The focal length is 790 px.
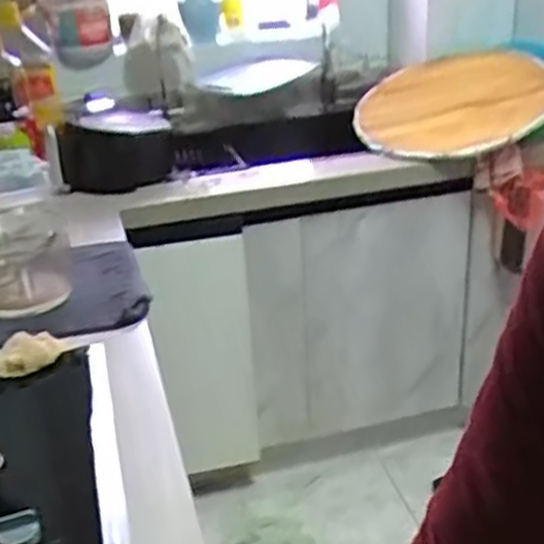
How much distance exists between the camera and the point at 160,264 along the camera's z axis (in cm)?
147.9

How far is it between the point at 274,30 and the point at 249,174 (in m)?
0.77

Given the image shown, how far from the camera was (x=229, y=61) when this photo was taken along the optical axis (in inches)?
86.76

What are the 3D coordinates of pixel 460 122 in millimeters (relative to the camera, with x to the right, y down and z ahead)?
(424, -338, 1789)

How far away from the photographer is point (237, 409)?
1780 mm

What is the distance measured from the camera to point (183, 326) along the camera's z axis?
5.192 feet

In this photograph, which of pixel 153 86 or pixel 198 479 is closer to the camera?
pixel 198 479

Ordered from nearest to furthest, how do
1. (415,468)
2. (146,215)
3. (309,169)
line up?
(146,215), (309,169), (415,468)

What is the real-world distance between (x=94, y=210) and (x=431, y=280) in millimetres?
834

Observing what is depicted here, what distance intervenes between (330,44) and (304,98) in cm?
17.7

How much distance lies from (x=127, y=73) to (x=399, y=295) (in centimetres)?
95.9

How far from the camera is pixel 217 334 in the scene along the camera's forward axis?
1.66 meters

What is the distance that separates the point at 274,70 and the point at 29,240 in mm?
1172

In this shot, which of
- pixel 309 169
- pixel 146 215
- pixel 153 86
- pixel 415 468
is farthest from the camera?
pixel 153 86

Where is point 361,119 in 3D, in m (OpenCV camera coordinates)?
(0.208, -0.356, 1.848)

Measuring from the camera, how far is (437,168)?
66.44 inches

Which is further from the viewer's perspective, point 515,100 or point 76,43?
point 76,43

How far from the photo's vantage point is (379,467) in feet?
6.50

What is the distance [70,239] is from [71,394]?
404 millimetres

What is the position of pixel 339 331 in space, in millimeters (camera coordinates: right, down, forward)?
(158, 139, 1856)

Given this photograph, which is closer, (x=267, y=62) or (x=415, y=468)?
(x=415, y=468)

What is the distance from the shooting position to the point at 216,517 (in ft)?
5.98

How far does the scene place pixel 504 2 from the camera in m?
1.99
